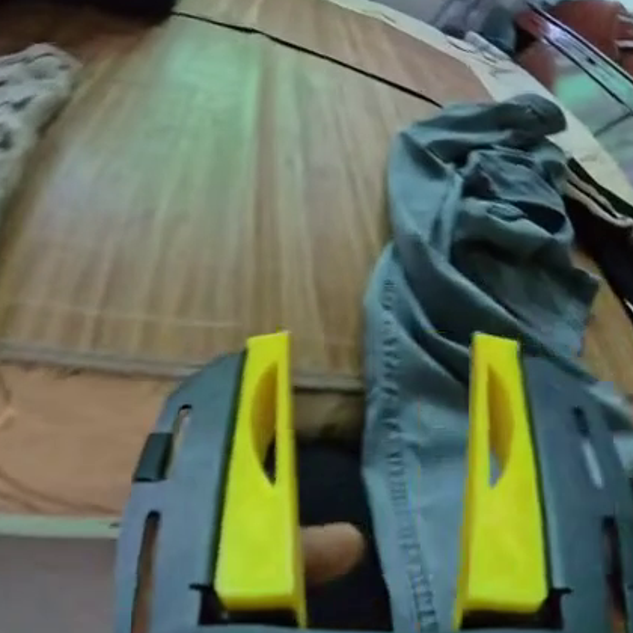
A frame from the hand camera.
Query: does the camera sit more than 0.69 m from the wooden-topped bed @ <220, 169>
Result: No
